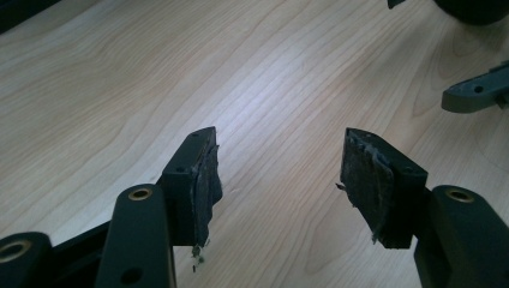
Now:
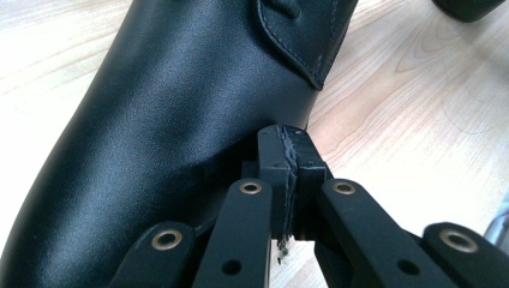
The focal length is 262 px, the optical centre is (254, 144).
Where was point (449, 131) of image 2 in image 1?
[492, 176]
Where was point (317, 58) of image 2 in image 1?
moved
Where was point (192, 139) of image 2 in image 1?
out of view
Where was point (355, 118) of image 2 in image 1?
hidden
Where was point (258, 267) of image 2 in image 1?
on the gripper
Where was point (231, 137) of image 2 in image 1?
out of view
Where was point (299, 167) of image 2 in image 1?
on the gripper
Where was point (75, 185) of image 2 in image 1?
out of view
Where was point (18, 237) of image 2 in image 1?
out of view
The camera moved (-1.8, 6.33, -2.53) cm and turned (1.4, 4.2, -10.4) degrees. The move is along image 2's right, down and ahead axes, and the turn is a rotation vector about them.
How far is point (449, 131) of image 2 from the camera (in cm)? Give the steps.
In image 1: (492, 176)
Lens distortion: small
Without the rotation = (492, 176) rotated by (-1.4, -4.2, 10.4) degrees = (451, 219)
Disparity in y = 219 - 131 = 88 px
Pixels from centre = 219 - 144 = 75 px
Depth = (focal length * move down - pixels from centre * move ahead) / disparity = (262 * 6.33 - 75 * (-2.53)) / 88 = (1658.46 - (-189.75)) / 88 = 1848.21 / 88 = 21.0 cm
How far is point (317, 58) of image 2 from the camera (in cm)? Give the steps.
In image 1: it moved, so can't triangulate
Depth: about 10.9 cm
